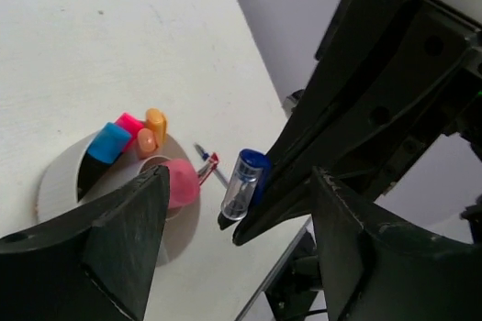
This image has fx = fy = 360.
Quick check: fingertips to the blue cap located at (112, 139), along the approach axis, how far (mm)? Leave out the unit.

117

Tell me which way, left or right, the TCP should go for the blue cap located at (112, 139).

left

